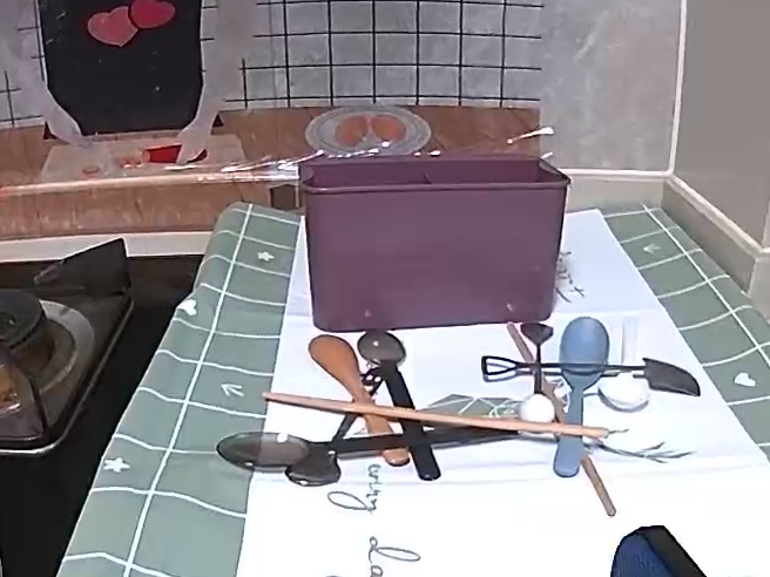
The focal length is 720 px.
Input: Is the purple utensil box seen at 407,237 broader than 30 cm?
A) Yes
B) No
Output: B
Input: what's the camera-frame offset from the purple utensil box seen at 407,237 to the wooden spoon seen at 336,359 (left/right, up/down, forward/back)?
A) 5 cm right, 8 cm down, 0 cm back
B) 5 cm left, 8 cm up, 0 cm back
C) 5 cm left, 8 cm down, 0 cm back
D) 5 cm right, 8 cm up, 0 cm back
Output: C
